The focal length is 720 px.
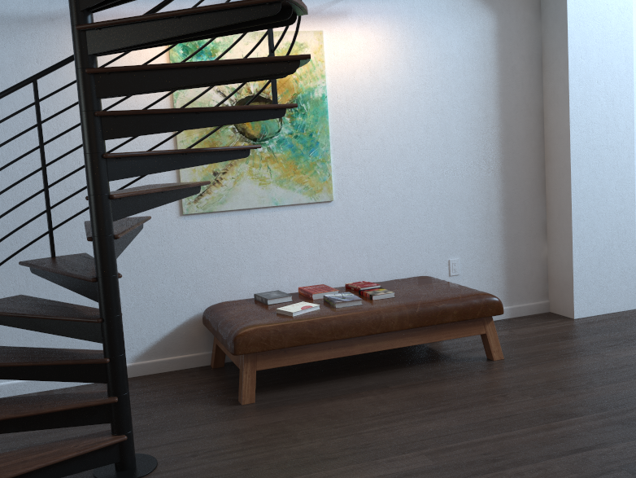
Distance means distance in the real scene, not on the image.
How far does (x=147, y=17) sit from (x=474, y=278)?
3559mm

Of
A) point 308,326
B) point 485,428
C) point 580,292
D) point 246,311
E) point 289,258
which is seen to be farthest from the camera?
point 580,292

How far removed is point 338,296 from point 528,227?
198 cm

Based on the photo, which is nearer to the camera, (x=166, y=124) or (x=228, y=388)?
(x=166, y=124)

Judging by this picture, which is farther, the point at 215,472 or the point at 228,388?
the point at 228,388

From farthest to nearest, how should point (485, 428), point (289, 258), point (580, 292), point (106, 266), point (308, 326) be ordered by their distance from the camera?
point (580, 292), point (289, 258), point (308, 326), point (485, 428), point (106, 266)

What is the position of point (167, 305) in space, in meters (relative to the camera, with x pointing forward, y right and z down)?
(4.87, -1.03, 0.45)

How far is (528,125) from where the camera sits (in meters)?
5.73

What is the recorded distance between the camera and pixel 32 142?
176 inches

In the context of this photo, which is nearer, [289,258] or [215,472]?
[215,472]

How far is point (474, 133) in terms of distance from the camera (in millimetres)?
5570

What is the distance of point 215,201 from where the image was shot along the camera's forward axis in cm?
491

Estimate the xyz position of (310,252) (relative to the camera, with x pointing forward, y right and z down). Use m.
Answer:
(5.20, -0.06, 0.09)

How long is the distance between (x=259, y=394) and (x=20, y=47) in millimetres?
2596

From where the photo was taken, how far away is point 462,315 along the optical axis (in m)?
4.61

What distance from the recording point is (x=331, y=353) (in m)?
4.38

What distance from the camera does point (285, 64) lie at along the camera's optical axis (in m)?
3.21

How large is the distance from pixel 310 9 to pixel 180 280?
6.84 feet

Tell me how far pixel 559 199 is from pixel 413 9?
186cm

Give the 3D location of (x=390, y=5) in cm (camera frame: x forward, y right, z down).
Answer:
(523, 52, -169)

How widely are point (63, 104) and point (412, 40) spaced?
99.2 inches

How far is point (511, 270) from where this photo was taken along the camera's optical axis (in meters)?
5.81

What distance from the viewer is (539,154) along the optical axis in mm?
5794
